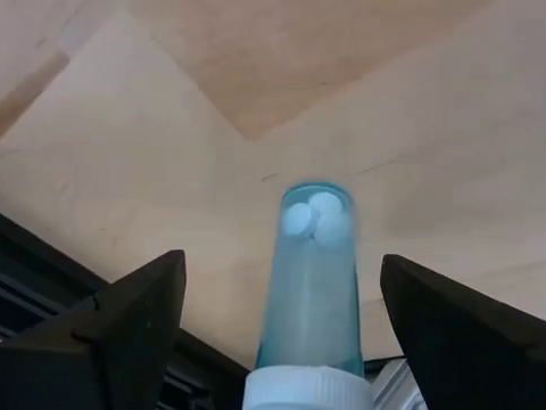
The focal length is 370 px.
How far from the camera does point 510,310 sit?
73 millimetres

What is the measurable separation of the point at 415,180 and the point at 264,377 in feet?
0.219

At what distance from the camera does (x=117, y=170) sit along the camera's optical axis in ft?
0.376

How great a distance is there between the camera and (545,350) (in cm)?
5.8

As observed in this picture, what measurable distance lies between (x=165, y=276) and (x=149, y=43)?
0.181 feet

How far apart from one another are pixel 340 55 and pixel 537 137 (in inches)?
2.06

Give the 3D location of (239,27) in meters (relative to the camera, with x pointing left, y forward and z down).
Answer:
(0.007, 0.080, -0.039)

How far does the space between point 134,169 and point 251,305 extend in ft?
0.272

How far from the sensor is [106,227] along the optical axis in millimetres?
136

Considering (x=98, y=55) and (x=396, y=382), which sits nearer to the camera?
(x=98, y=55)

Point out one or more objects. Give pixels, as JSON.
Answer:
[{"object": "clear pill bottle", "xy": [315, 286]}]

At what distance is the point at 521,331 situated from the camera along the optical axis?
6.4 centimetres

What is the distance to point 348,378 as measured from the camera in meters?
0.068

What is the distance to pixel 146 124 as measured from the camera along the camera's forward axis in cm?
10.1

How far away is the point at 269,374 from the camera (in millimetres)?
70

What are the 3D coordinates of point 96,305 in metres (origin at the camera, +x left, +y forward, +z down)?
(0.035, 0.071, 0.020)

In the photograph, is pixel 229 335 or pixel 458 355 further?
pixel 229 335

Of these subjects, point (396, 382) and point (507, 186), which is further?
point (396, 382)
